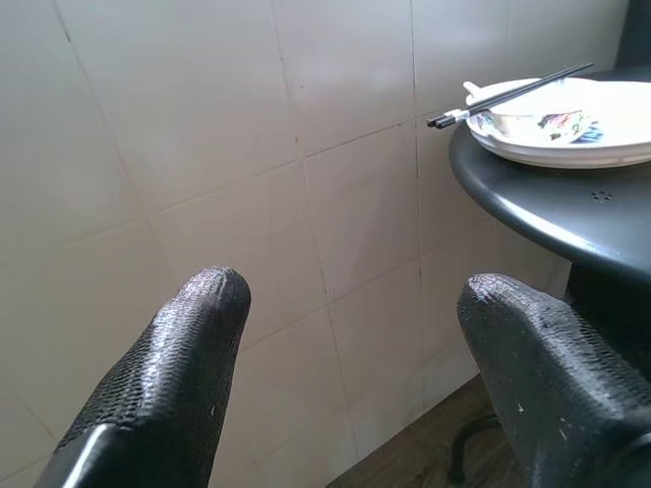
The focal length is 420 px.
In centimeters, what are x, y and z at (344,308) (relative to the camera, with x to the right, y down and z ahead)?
(2.7, 11.1, 70.5)

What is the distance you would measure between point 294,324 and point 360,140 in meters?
0.300

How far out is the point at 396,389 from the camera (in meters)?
0.899

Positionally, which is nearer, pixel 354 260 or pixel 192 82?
pixel 192 82

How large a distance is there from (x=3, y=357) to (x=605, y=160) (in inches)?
24.99

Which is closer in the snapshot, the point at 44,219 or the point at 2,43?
the point at 2,43

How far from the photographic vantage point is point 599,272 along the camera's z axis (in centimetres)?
30.3

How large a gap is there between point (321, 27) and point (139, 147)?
0.250 m

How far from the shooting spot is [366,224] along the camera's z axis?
650mm

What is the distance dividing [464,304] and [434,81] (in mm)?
580

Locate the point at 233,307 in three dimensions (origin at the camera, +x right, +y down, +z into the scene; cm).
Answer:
(-2.0, 1.4, 8.8)

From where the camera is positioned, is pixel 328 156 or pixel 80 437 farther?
pixel 328 156

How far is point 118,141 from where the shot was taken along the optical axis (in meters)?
0.415

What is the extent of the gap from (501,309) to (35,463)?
0.636 meters

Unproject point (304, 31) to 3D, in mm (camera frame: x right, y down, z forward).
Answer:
(-28, -245, 473)

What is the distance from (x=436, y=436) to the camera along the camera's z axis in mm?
926

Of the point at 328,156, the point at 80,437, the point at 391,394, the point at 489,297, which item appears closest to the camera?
the point at 80,437

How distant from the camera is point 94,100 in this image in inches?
15.34

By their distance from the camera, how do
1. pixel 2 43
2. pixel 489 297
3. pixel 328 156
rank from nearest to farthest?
pixel 489 297 < pixel 2 43 < pixel 328 156

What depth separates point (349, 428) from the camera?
2.849 feet

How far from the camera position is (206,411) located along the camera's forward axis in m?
0.071

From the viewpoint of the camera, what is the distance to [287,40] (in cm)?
46.6

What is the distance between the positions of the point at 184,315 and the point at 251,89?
1.441 ft
